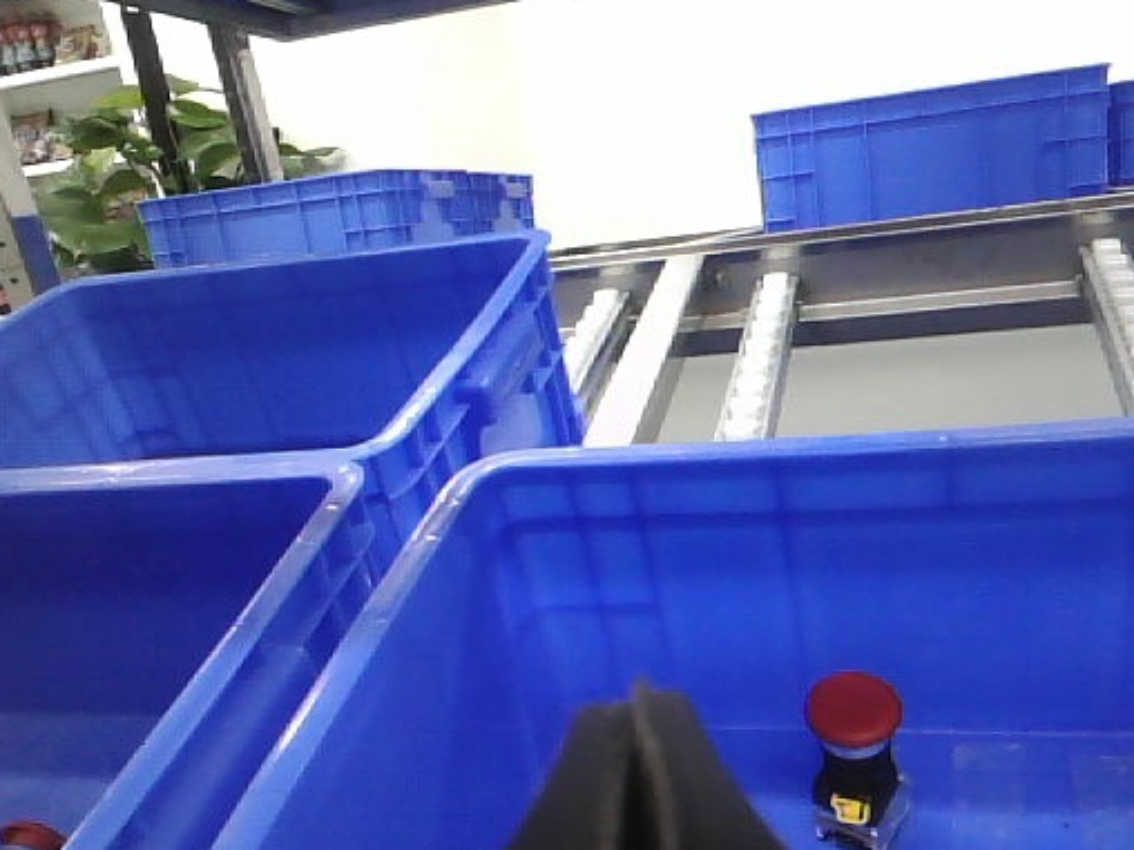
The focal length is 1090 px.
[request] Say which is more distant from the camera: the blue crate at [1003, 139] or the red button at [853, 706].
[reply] blue crate
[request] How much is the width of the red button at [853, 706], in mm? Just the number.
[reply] 37
